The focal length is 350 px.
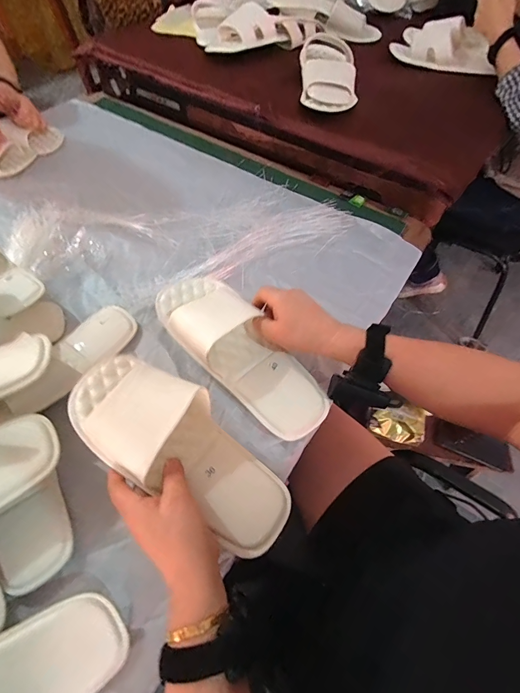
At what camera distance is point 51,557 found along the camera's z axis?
14.27 inches

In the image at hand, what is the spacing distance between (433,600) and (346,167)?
0.73 metres

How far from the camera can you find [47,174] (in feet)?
2.41

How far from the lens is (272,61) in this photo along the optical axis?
84.2 centimetres

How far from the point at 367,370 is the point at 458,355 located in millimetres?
97

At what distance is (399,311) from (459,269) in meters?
0.51

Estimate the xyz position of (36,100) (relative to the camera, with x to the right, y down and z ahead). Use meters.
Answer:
(-1.380, -1.517, 2.141)

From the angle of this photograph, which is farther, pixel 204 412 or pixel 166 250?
pixel 166 250

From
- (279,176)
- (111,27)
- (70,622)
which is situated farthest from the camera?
(111,27)

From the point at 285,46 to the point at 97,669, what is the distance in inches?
47.22

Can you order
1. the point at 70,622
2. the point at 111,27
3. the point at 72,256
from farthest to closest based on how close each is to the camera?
1. the point at 111,27
2. the point at 72,256
3. the point at 70,622

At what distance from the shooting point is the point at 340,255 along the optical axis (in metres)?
0.62

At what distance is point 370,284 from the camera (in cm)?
59.6

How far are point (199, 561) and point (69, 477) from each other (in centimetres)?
20.6

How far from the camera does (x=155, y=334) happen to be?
0.52 meters

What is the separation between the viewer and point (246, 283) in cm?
59.0

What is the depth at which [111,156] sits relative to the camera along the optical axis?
76.1 cm

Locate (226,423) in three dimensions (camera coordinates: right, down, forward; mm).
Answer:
(-44, 102, 463)

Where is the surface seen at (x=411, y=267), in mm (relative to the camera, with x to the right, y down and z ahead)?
(273, -142, 624)

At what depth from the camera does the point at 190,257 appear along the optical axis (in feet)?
1.96

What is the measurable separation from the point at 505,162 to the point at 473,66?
28.3cm

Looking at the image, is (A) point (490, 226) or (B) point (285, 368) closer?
(B) point (285, 368)

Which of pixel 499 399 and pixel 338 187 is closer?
pixel 499 399
